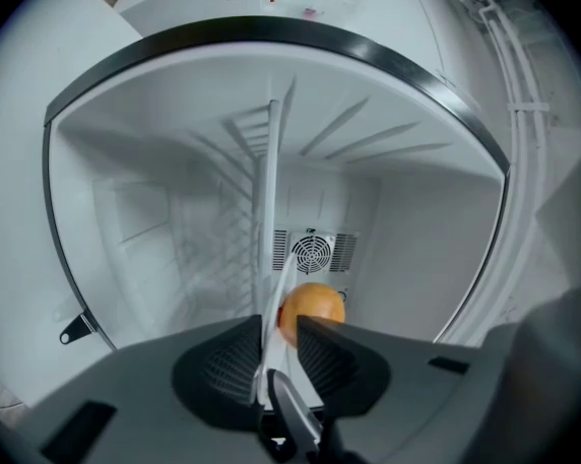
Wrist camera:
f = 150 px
Estimate depth: the surface at 368,174. About 26.8 centimeters from the camera.
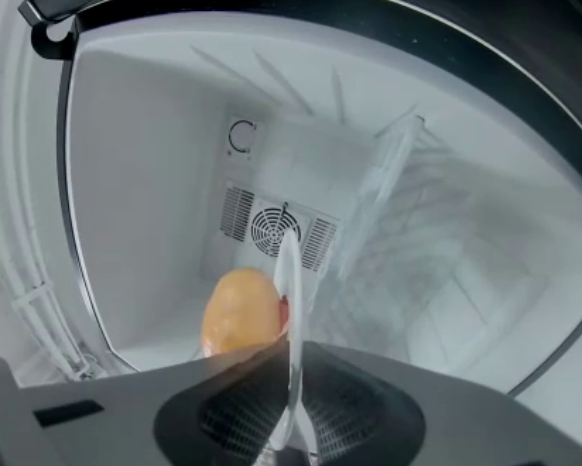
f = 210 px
Estimate depth: the surface at 232,228. About 35.4 centimeters from the camera.
